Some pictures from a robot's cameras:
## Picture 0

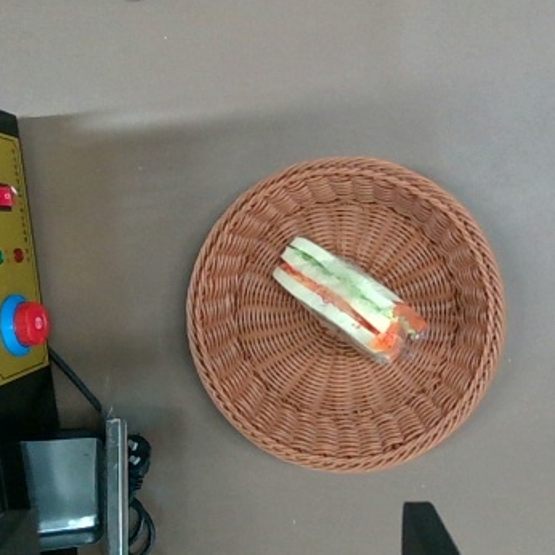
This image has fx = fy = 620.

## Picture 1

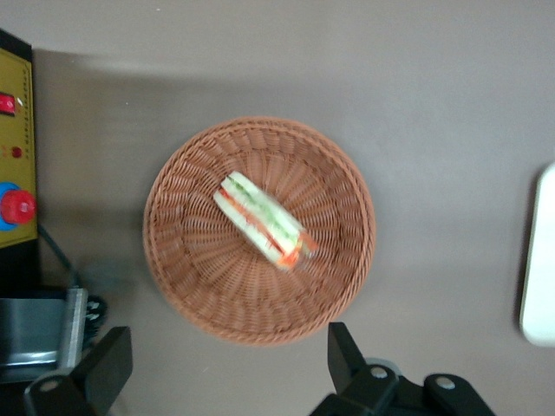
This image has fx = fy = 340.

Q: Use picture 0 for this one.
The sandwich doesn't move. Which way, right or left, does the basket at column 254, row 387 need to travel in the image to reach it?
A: right
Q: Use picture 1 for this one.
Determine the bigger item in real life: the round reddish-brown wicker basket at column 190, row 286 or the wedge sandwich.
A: the round reddish-brown wicker basket
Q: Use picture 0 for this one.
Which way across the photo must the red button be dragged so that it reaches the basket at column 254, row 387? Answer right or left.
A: right
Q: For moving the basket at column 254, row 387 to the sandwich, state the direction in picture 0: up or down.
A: up
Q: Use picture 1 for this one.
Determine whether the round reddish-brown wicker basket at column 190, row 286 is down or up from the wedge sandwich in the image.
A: down
